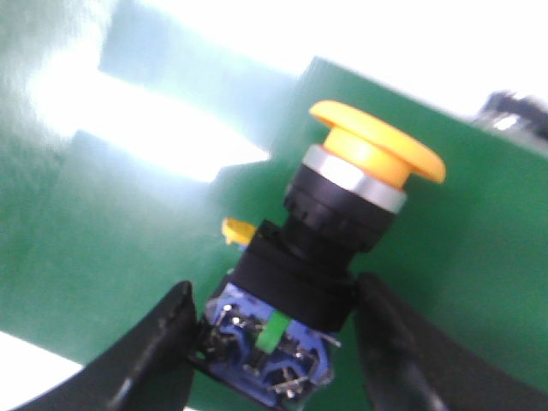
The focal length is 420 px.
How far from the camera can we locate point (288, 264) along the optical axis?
0.321 feet

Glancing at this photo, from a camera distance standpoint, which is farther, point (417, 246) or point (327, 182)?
point (417, 246)

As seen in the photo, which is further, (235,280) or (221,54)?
(221,54)

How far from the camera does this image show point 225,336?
9.9cm

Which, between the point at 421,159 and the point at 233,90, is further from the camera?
the point at 233,90

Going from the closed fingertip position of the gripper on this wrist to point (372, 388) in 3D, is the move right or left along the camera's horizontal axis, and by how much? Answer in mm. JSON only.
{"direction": "right", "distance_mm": 23}

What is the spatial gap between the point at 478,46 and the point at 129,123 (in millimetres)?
183

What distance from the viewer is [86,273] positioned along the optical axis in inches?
6.18

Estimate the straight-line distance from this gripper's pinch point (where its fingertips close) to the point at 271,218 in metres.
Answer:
0.047

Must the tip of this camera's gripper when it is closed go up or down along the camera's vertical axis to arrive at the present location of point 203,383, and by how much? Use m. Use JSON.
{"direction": "down", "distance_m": 0.040}

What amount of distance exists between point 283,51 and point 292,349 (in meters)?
0.104

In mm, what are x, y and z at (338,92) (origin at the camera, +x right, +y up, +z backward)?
(23, 38, -155)

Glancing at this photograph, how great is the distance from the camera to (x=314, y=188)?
100mm

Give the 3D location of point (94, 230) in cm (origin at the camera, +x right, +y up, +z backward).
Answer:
(-6.7, -1.3, -15.6)

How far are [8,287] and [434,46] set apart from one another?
0.224 m

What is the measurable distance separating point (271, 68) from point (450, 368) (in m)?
0.116

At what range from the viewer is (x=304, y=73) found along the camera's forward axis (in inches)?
6.07

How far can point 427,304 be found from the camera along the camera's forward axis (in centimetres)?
16.3

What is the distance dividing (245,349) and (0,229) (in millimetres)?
111

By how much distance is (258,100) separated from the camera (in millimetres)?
154

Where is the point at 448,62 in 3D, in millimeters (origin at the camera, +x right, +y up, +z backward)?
(90, 71, -223)

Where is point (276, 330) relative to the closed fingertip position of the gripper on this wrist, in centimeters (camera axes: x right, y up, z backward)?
(-0.1, 0.1, 2.0)

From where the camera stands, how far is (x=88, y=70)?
150 mm

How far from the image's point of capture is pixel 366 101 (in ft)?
0.509

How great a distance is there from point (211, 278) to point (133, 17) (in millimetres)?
98
